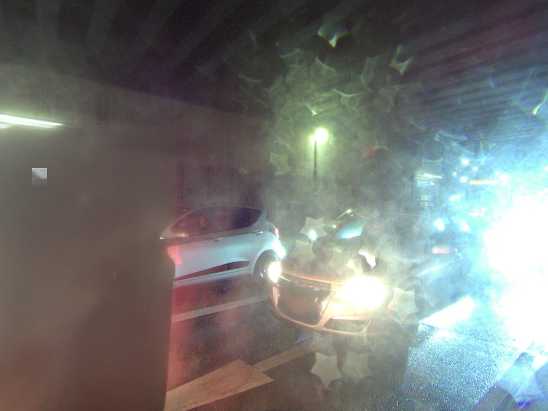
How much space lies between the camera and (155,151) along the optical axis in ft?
37.0

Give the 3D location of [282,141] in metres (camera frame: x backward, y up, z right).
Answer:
(-15.11, 2.73, 0.39)

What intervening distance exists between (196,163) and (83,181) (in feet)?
12.3

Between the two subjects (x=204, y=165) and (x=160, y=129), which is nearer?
(x=160, y=129)

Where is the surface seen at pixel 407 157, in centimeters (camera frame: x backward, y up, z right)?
(-2285, 314, 900)

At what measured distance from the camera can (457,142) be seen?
22.0 metres

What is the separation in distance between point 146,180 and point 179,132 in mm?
2038

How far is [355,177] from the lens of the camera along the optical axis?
18.9 meters

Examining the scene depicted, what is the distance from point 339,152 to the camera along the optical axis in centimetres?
1791

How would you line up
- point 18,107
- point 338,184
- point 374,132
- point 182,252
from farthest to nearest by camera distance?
point 374,132 → point 338,184 → point 18,107 → point 182,252

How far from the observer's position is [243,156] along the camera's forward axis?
13691 millimetres

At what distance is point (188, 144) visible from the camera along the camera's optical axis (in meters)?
12.1

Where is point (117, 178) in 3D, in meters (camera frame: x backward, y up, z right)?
(-10.49, 0.81, -4.83)

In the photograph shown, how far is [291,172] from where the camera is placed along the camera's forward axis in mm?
15559

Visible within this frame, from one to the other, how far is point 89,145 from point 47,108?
135 centimetres

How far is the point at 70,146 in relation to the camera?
9527mm

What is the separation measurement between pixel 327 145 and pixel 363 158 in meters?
3.30

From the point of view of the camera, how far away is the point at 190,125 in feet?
39.8

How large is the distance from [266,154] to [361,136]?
8210mm

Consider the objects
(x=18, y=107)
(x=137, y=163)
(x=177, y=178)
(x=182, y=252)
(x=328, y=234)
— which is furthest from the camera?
(x=177, y=178)

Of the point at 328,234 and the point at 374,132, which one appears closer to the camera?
the point at 328,234

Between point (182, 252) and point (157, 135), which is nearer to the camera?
point (182, 252)

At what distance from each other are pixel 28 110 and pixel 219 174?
6081 mm
